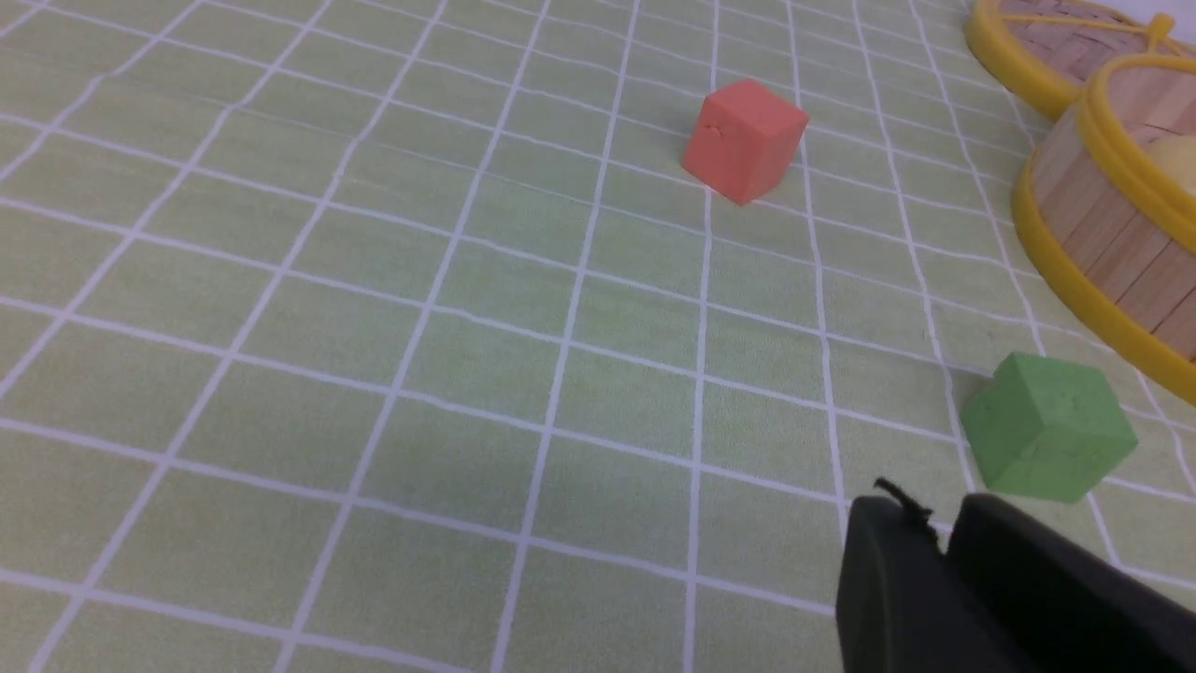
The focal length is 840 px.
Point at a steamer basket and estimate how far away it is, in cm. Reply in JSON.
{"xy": [1103, 211], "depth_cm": 36.2}
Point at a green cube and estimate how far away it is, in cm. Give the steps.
Position in the image: (1048, 431)
Endpoints: (984, 481), (1103, 374)
Span in the image = sqrt((1103 - 984)^2 + (481 - 374)^2) = 160 px
Physical span ≈ 5.3 cm
Distance = focal length * physical span / span in the image = 840 * 5.3 / 160 = 27.8 cm
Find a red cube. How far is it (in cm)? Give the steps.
Position in the image: (745, 138)
Endpoints: (713, 188), (772, 91)
Span in the image = sqrt((772 - 713)^2 + (188 - 91)^2) = 114 px
Physical span ≈ 4.9 cm
Distance = focal length * physical span / span in the image = 840 * 4.9 / 114 = 36.1 cm
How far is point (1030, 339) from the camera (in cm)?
35.2
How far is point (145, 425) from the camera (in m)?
0.227
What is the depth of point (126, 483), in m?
0.215
